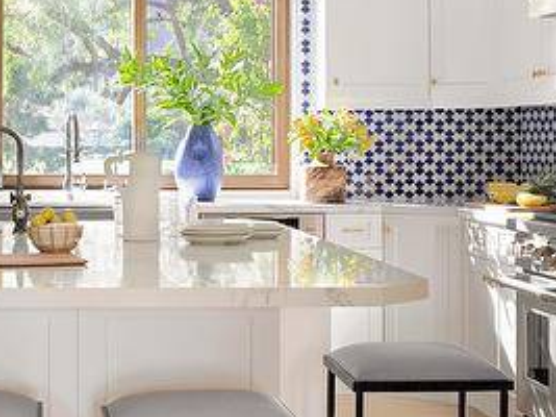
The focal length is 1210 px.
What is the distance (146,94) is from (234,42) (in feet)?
1.76

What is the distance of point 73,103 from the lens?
20.6ft

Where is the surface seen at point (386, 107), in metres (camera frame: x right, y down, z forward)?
(0.53, -0.50, 6.08)

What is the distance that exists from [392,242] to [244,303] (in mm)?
3536

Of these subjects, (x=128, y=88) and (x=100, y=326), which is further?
(x=128, y=88)

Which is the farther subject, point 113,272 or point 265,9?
point 265,9

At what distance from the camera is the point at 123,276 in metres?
2.45

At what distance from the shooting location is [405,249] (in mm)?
5746

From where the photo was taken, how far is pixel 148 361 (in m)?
2.67

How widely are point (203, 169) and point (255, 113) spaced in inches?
44.1

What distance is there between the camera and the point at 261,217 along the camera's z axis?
576 cm

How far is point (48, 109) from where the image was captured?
6.26 metres

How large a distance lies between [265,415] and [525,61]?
3468 millimetres

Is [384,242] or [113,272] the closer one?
[113,272]

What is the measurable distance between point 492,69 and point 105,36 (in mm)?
1963

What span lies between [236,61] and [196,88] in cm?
25

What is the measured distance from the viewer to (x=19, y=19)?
20.3 ft

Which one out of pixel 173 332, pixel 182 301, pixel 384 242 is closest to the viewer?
pixel 182 301

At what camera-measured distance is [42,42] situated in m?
6.22

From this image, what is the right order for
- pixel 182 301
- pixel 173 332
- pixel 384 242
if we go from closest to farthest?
pixel 182 301, pixel 173 332, pixel 384 242

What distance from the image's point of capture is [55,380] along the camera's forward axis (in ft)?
8.69

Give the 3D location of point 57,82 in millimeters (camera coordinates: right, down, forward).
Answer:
(-1155, -660, 6251)

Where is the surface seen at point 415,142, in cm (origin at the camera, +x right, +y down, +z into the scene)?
(70, -34, 643)
